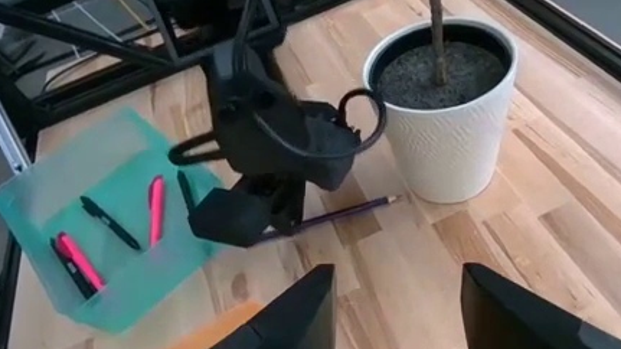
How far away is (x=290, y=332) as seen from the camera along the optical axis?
7.0 centimetres

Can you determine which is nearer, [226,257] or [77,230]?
[226,257]

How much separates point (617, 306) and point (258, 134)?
0.314 m

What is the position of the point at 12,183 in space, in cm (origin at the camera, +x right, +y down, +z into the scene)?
(-35.3, 1.2, 59.3)

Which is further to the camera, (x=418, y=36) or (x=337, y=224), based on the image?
(x=337, y=224)

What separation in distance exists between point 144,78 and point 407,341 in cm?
61.5

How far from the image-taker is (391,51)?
0.441 m

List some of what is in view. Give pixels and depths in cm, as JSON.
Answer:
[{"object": "white plant pot", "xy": [445, 107], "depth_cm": 38.8}, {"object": "pencil", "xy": [352, 212], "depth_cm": 49.2}]

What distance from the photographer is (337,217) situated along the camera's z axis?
49.5 cm

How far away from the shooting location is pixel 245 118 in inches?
13.08

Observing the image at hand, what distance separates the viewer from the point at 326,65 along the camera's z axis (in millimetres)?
690

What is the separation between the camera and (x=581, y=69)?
0.533 m

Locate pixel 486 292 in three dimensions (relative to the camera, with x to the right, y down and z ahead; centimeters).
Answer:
(3.4, 2.2, 8.5)

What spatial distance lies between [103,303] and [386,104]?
1.029 ft

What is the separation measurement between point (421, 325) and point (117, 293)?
282mm

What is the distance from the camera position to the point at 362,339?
396mm

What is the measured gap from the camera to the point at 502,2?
67.0 centimetres

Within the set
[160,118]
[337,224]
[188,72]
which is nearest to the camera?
[337,224]
